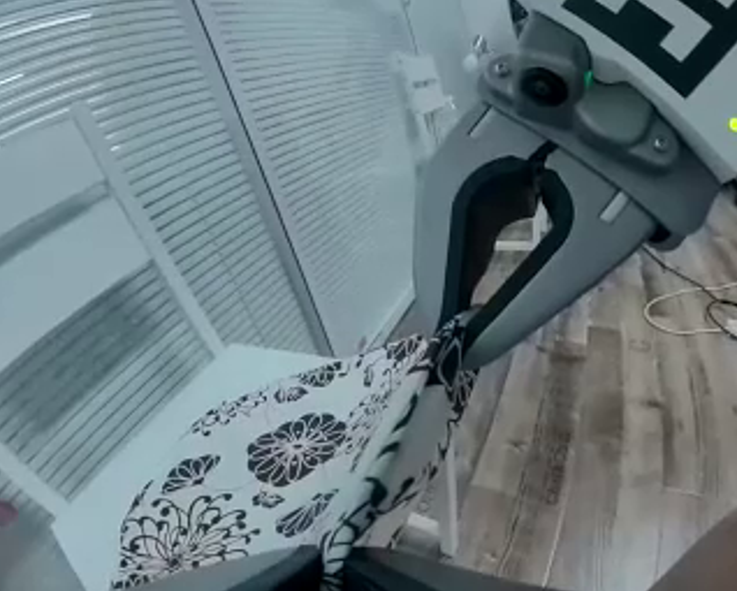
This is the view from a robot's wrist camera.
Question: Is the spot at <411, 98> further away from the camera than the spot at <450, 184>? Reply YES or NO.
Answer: YES.

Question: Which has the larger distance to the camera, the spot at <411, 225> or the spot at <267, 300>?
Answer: The spot at <411, 225>.

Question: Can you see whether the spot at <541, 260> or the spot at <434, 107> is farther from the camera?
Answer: The spot at <434, 107>.

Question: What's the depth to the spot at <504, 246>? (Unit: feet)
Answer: Approximately 5.0 feet.

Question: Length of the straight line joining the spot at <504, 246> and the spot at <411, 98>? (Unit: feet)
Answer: Approximately 2.3 feet.

